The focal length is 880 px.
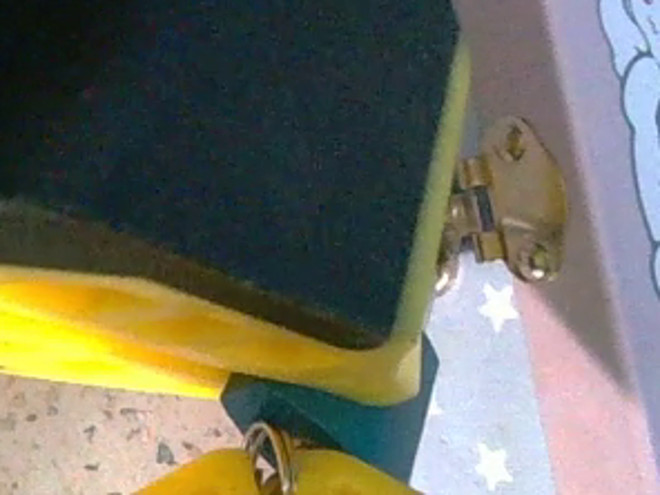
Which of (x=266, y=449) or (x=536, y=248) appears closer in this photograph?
(x=266, y=449)

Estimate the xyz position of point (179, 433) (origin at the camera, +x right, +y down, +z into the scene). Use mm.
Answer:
(-28, 35, 164)

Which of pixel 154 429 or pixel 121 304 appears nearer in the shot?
pixel 121 304

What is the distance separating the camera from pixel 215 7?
0.051 meters

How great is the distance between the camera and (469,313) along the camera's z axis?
0.205m

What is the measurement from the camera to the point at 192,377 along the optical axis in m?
0.093

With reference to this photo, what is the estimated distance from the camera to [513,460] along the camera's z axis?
0.206 m

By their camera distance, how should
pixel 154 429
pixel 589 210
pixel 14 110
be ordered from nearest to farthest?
pixel 14 110, pixel 589 210, pixel 154 429

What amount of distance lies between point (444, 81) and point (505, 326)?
0.142 meters

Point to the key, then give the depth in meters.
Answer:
(266, 455), 0.090 meters

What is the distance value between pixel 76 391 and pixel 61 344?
0.264 feet

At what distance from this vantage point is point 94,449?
0.509 feet

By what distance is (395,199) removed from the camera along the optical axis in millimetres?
67

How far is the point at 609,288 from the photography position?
0.387ft

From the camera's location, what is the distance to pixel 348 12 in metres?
0.064

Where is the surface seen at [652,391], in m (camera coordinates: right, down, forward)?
(0.042, 0.019, 0.119)

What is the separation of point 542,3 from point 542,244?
33 millimetres
